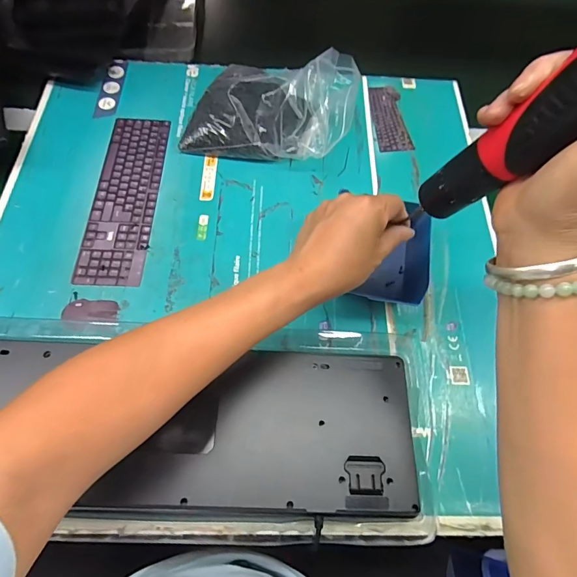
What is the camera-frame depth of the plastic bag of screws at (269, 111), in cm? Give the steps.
Edge pixels: (193, 110), (356, 103)
Physical span parallel to the image plane ≈ 20.3 cm
Span in pixels = √((356 − 193)² + (110 − 103)²) = 163 px
Focal length ≈ 390 px
Depth = focal length × physical span / span in pixels = 390 × 20.3 / 163 = 48.6 cm
